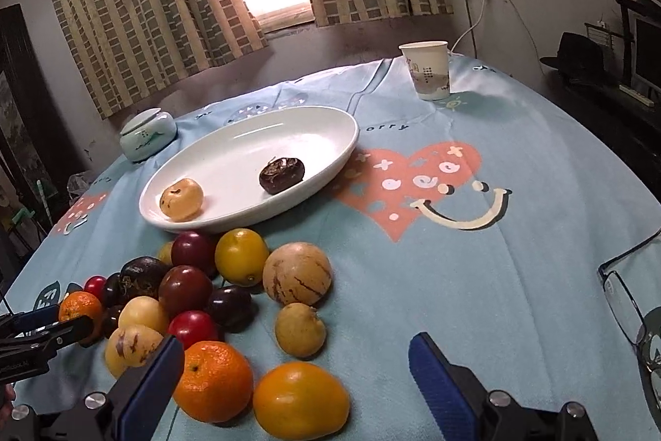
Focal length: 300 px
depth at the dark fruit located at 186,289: 19 centimetres
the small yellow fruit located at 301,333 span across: 3 centimetres
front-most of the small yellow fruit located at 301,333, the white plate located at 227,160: the small yellow fruit
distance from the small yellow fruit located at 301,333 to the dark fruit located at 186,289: 9 centimetres
